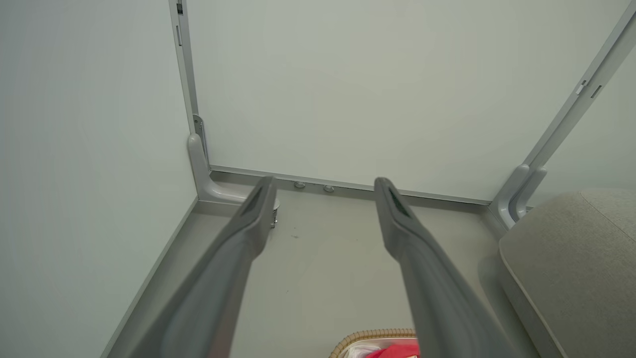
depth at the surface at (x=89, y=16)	24.8 cm
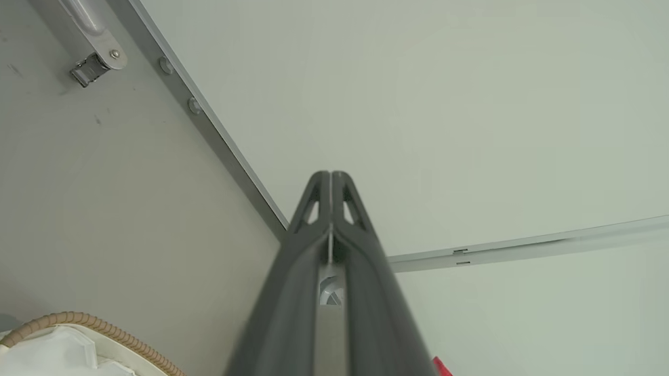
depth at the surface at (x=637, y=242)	79.1 cm
